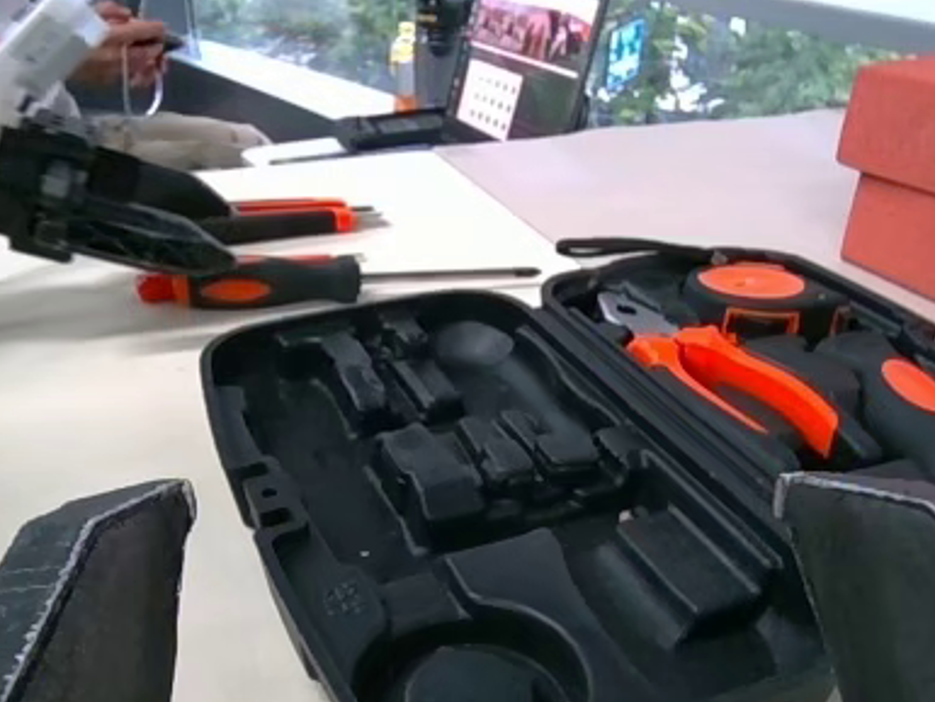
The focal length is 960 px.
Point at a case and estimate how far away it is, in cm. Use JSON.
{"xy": [523, 542], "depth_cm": 28.3}
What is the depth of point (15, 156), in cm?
40.4
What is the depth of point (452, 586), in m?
0.274
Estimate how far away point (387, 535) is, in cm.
30.7
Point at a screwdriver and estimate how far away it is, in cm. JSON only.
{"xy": [265, 282], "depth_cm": 46.0}
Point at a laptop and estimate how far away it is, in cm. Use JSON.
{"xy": [535, 27], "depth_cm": 99.8}
